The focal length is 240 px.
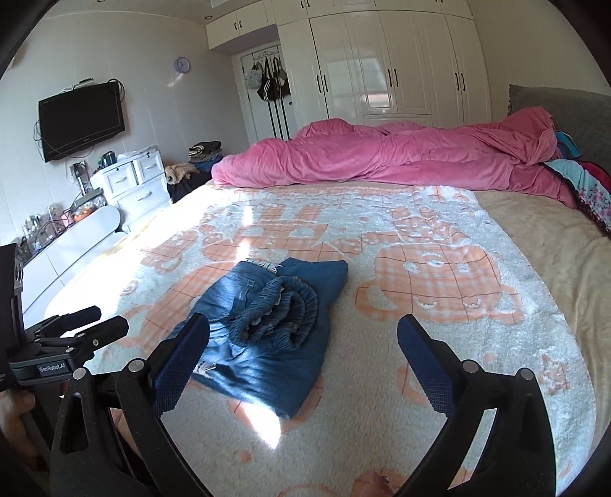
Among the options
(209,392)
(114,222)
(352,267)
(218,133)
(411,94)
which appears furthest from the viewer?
(218,133)

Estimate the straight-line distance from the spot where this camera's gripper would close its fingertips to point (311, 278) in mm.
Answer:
192

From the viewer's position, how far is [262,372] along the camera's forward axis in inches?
8.28

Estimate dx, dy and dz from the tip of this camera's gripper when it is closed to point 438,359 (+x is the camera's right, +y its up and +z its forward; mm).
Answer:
(47, -2, -62)

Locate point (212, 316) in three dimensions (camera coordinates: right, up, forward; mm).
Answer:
(-112, -80, 266)

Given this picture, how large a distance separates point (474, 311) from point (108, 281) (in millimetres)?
762

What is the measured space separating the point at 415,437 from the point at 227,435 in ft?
0.570

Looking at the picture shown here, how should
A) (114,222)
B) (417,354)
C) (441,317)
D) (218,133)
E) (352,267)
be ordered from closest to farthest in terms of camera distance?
(417,354) → (441,317) → (352,267) → (114,222) → (218,133)

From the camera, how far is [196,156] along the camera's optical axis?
7.089 ft

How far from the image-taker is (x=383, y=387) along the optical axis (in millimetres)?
191

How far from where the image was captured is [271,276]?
31.1cm

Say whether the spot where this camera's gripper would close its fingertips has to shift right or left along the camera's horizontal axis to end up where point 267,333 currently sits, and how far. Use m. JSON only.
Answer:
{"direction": "left", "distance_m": 0.038}

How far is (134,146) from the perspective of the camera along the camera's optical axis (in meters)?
1.507

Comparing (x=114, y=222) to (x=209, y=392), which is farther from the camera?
(x=114, y=222)

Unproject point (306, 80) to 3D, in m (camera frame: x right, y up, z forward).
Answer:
(0.036, 1.943, 2.151)

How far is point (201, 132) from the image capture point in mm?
2312

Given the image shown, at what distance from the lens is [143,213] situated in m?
1.401

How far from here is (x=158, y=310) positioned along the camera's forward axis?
34.5 cm

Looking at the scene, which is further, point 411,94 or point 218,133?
point 218,133

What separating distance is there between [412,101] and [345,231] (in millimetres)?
2474

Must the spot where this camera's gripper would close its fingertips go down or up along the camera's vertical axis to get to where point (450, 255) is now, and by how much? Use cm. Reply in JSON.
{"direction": "up", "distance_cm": 3.0}

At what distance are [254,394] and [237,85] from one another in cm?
386.9

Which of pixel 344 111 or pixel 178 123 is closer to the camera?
pixel 178 123

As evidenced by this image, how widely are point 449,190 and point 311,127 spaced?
1.238m

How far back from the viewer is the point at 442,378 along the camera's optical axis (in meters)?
0.061

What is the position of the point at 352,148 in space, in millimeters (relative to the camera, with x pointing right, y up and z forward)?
(177, 371, 775)

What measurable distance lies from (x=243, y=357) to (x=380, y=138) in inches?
32.61
